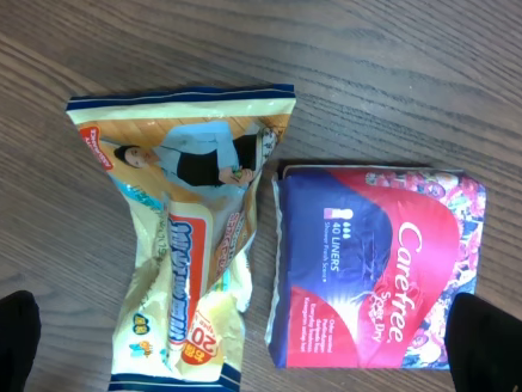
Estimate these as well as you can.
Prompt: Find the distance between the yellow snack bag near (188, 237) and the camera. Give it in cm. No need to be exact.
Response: Roughly 21 cm.

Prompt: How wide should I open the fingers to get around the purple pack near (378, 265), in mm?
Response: It's about 120 mm across.

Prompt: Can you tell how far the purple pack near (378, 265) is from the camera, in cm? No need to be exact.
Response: 23 cm, roughly.

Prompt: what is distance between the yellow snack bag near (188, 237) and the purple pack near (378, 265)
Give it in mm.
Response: They're about 115 mm apart.

